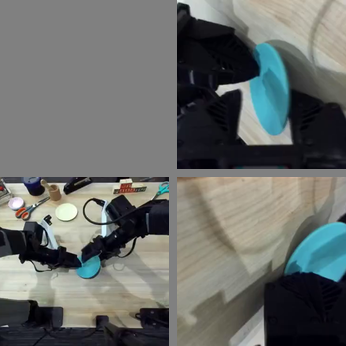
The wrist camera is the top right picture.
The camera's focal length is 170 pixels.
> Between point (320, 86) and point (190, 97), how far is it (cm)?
32.0 cm.
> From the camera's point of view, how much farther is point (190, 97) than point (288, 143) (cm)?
12.8 cm.
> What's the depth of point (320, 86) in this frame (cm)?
18.9 cm.
